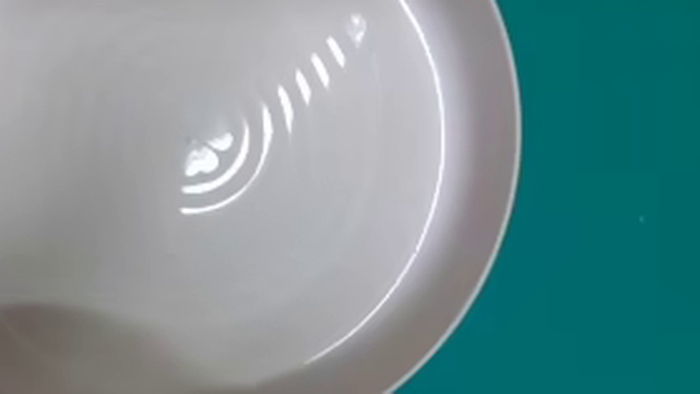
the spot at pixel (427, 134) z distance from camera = 25.9 centimetres
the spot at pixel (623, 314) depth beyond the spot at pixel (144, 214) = 4.2 centimetres
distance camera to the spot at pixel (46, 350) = 22.8 centimetres
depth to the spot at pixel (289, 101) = 25.1 centimetres
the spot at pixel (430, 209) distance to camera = 25.8 centimetres
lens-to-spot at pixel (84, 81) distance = 23.5 centimetres
